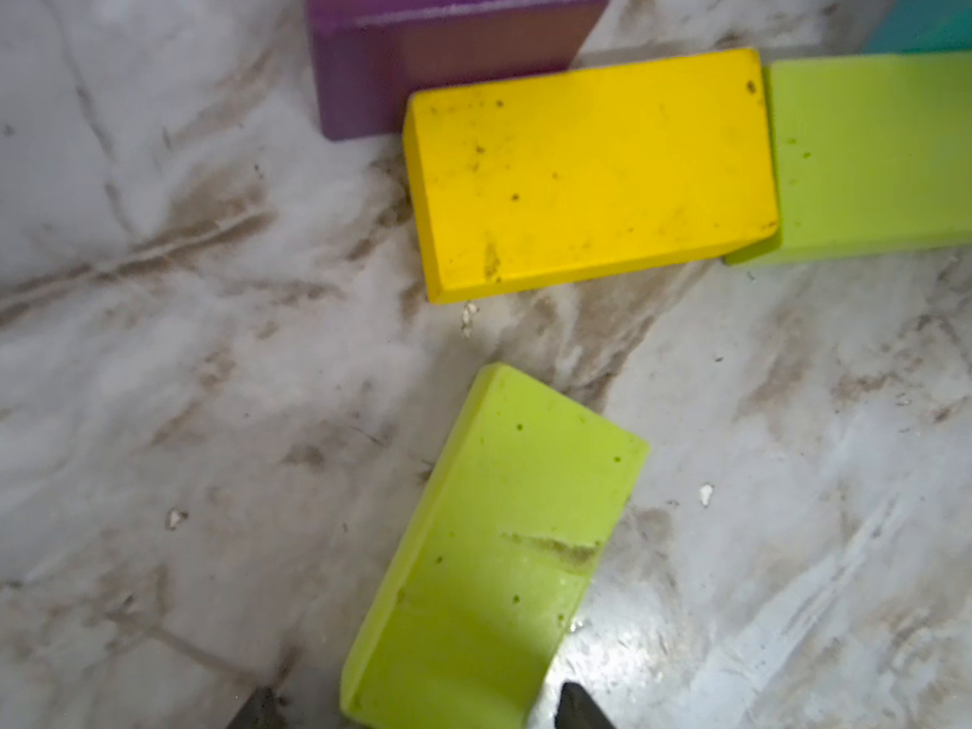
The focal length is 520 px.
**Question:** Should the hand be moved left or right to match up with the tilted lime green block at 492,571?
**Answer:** Right

